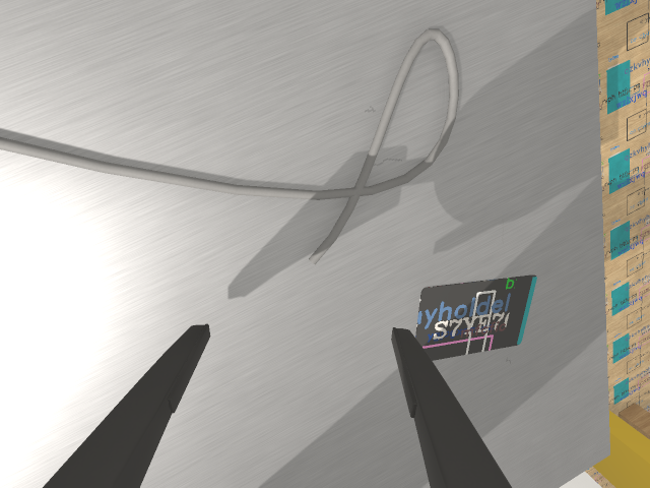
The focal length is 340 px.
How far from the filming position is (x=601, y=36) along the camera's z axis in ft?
3.31

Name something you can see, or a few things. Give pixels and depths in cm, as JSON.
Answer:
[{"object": "card", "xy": [473, 316], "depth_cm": 22.1}]

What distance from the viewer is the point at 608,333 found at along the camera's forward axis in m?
1.49

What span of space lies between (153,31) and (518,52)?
16.8 cm

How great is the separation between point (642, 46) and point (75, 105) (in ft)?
5.03

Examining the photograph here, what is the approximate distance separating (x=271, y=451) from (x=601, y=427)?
30.4cm

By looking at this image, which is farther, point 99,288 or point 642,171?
point 642,171

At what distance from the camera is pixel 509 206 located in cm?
20.1

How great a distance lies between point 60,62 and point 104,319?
4.19 inches

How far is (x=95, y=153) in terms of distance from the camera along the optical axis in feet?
0.45

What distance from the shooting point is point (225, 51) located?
5.40 inches

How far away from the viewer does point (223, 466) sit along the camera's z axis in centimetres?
20.4

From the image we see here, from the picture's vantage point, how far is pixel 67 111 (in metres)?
0.13

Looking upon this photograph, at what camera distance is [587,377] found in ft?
0.92

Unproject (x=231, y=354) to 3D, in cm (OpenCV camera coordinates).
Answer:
(-5.0, 5.9, 18.1)

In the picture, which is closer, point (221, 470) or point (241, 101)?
point (241, 101)

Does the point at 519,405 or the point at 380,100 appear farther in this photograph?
the point at 519,405

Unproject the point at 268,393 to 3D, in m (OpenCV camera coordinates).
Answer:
(-0.032, 0.086, 0.196)
